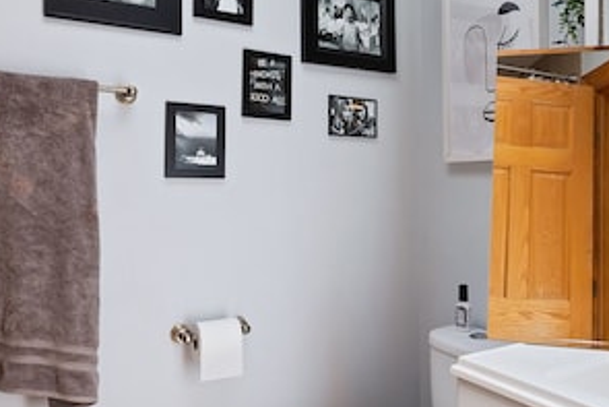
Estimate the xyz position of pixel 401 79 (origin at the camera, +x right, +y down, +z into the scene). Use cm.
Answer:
(37, -47, 220)

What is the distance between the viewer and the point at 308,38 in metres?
2.03

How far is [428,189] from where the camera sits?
2183mm

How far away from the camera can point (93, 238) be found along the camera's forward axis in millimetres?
1681

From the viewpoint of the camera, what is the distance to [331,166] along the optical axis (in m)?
2.10

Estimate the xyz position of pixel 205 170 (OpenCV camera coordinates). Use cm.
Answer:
(-28, -10, 190)

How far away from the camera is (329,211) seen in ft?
6.89

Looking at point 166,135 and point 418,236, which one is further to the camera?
point 418,236

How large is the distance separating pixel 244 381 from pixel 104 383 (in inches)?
15.6

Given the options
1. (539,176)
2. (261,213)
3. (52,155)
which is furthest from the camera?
(261,213)

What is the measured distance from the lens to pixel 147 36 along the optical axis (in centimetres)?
184

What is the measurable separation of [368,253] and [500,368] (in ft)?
3.38

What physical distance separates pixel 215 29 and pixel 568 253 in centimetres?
124

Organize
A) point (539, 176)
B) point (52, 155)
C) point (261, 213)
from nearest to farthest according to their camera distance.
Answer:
1. point (539, 176)
2. point (52, 155)
3. point (261, 213)

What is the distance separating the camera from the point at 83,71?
1782 mm

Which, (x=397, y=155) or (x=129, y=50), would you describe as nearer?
(x=129, y=50)

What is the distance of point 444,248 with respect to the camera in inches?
82.9

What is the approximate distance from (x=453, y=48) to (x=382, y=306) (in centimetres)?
96

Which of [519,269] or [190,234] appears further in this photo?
[190,234]

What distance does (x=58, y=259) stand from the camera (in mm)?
1661

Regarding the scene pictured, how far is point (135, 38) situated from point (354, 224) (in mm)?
903

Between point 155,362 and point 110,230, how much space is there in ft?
1.32

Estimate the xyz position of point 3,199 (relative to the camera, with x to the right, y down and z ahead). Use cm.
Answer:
(-70, -2, 164)
